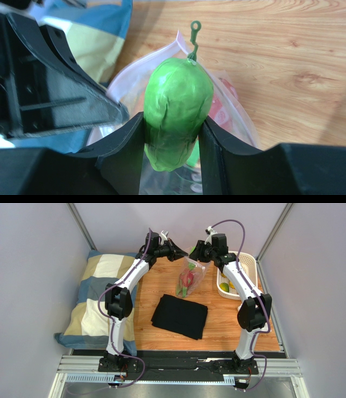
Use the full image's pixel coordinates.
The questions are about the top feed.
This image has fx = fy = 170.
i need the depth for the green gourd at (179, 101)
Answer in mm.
about 104 millimeters

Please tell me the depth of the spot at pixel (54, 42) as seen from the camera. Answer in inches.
about 6.2 inches

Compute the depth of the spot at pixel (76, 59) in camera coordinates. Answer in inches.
about 17.4 inches

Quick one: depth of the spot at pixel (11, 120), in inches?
about 5.4 inches

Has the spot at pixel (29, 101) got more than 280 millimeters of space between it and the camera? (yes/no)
no

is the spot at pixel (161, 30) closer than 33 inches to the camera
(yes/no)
yes

